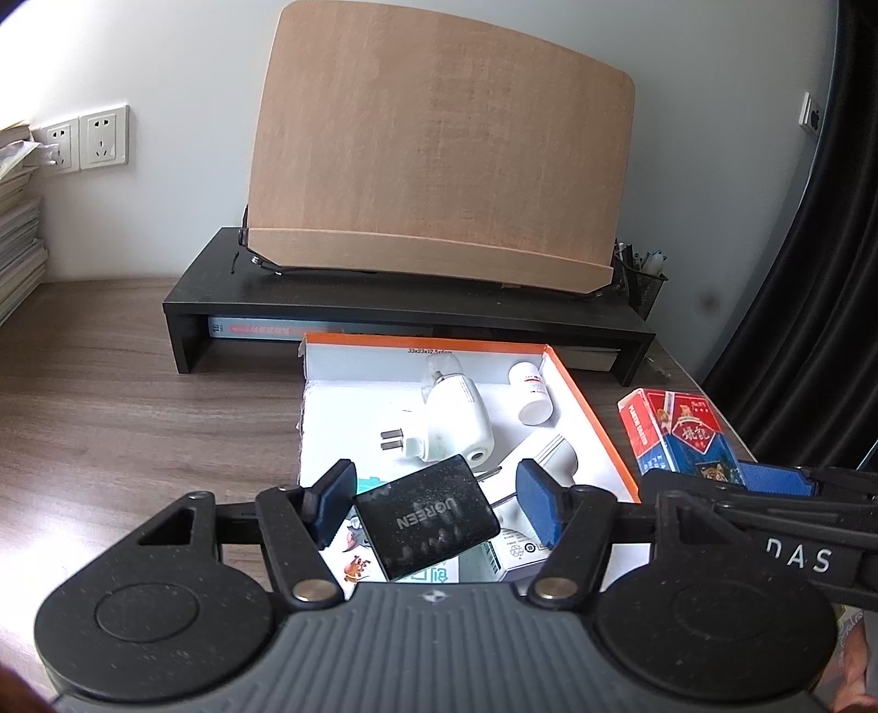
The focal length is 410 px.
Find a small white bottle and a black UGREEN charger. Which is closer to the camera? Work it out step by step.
Small white bottle: pixel (530, 392), depth ~ 35.1 cm
Black UGREEN charger: pixel (428, 516), depth ~ 12.1 cm
Compare the depths: 12.1 < 35.1
Closer: black UGREEN charger
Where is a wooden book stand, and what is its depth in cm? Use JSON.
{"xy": [439, 143], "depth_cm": 34.2}
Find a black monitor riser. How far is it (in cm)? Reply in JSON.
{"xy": [406, 307], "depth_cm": 34.4}
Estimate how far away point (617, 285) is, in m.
0.558
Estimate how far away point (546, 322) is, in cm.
37.3
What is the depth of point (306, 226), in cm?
34.9
